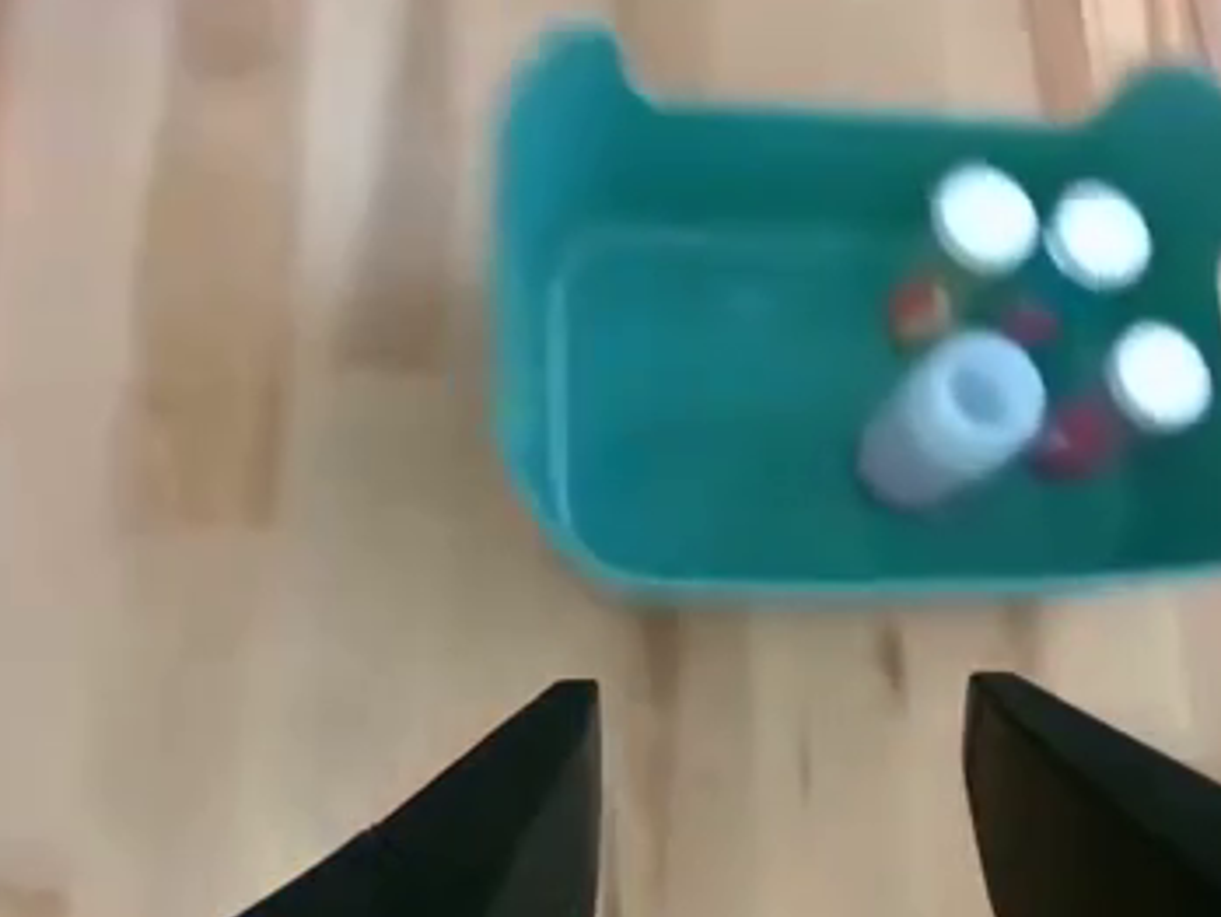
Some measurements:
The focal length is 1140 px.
In the real world, how wide is the small bottle at pixel x=953, y=428 (cm)? No need to be exact. Don't use digits. three centimetres
Please compare the teal bin at pixel x=711, y=229 and the small bottle at pixel x=953, y=428 and say which is nearer to the camera. the small bottle
How far are the teal bin at pixel x=711, y=229 and the small bottle at pixel x=953, y=428 from each other (cm)? No need to be exact. Don't use digits. eleven centimetres
